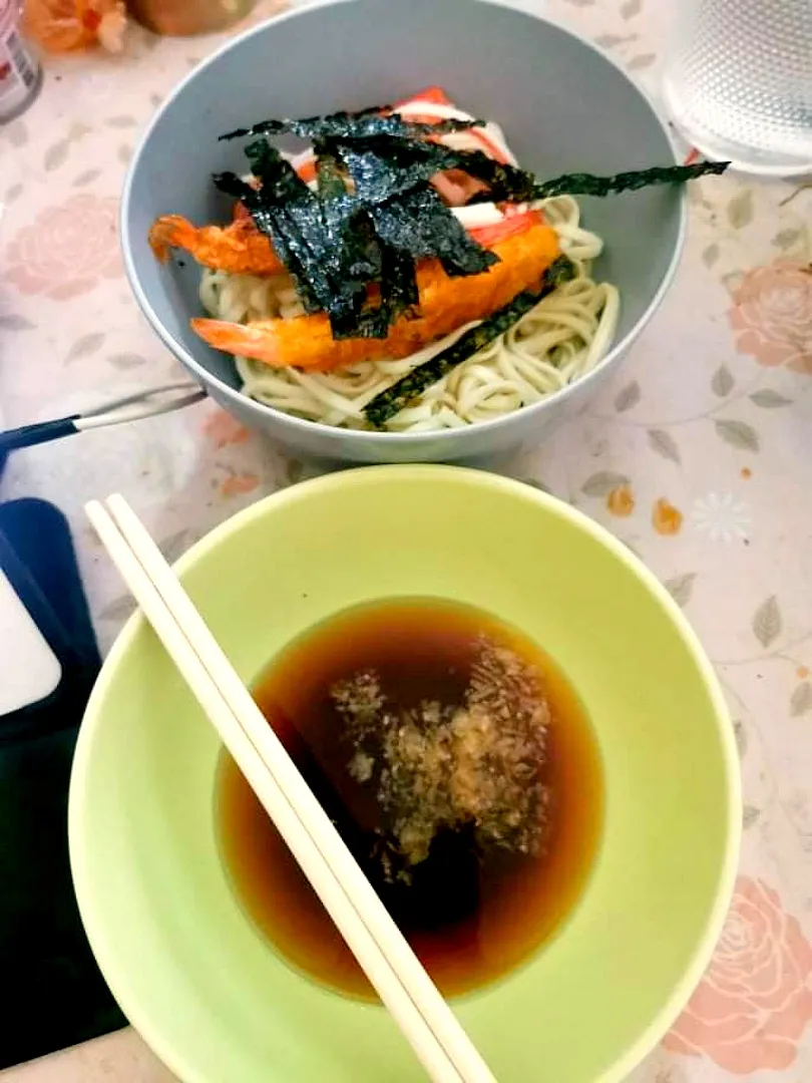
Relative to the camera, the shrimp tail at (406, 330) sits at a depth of forty-three centimetres.
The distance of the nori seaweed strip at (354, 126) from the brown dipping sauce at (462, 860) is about twenty-two centimetres.
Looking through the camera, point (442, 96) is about forty-seven centimetres away.
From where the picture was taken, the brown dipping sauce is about forty-four centimetres away.
